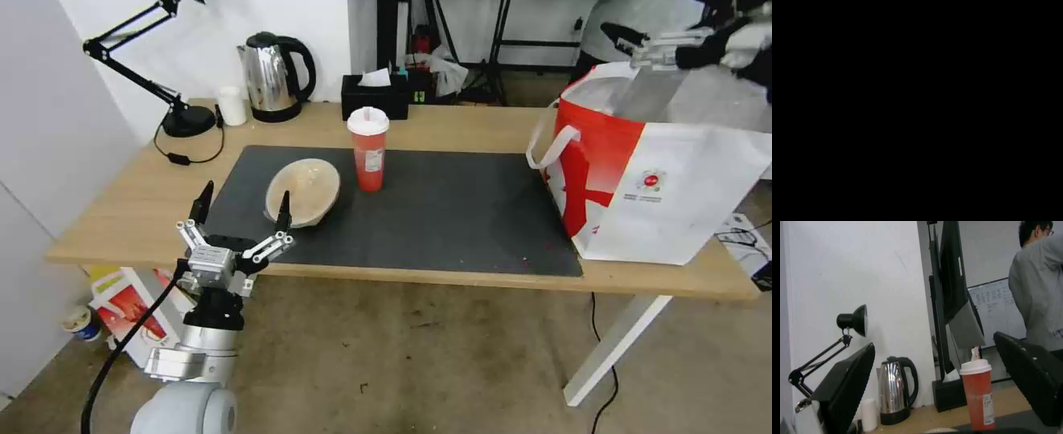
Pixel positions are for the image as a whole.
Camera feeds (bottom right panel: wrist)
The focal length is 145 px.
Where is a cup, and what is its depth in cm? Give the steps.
Location: (978, 395)
Edge pixels: (965, 395), (991, 394)
Size in pixels = sqrt((991 - 965)^2 + (395 - 394)^2) = 26 px
Real size: about 6.7 cm
Distance from the camera = focal length * real size / size in pixels = 145 * 6.7 / 26 = 37.4 cm
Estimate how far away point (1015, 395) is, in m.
0.74
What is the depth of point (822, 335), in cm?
88.4
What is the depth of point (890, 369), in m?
0.72
